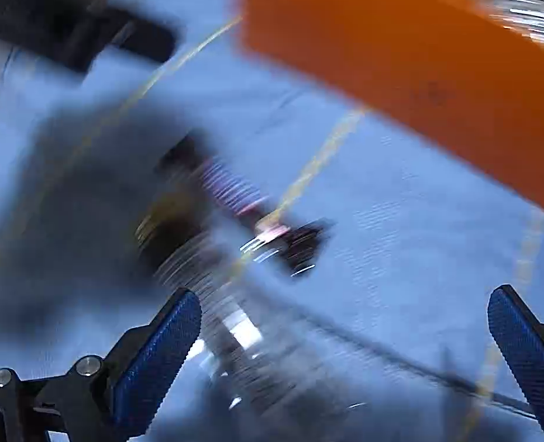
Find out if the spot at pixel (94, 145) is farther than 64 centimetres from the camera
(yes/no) No.
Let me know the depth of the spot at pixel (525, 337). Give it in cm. 7.6 centimetres.
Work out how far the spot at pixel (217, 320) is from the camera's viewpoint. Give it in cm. 20.0 centimetres.
